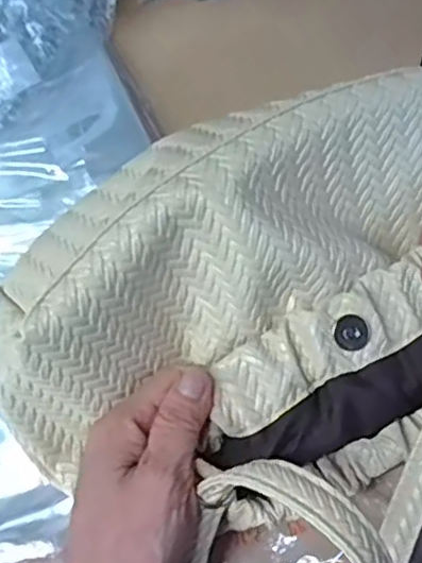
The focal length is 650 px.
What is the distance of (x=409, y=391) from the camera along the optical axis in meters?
0.312

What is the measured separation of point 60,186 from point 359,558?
287mm

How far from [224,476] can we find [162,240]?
0.106 metres

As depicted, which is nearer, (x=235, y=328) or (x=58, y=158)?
(x=235, y=328)

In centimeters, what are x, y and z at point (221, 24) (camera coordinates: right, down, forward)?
(0.8, -19.7, 50.0)

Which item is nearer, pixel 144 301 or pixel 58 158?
pixel 144 301

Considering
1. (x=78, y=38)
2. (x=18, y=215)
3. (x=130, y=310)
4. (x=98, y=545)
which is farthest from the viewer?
(x=78, y=38)

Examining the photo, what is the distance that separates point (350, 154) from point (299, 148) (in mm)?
35

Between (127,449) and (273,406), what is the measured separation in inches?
2.81

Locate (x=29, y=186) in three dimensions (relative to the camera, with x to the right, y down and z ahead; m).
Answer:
(-0.114, -0.060, 0.422)

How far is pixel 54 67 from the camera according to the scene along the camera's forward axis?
456 millimetres

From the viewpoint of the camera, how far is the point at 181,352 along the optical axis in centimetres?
34.3

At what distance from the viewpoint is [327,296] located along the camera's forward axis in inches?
12.50

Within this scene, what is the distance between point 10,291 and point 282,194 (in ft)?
0.538

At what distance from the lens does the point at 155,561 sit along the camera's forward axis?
273mm

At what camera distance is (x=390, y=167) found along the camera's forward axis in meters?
0.344

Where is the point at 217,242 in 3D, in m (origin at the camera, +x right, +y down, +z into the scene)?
(0.003, -0.018, 0.304)

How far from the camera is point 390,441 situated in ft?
1.044

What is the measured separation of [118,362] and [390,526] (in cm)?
14.9

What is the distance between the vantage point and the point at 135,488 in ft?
0.917

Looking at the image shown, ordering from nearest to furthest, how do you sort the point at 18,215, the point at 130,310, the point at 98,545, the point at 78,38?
1. the point at 98,545
2. the point at 130,310
3. the point at 18,215
4. the point at 78,38

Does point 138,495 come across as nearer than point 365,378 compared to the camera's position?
Yes

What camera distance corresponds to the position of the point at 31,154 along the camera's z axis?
0.434m
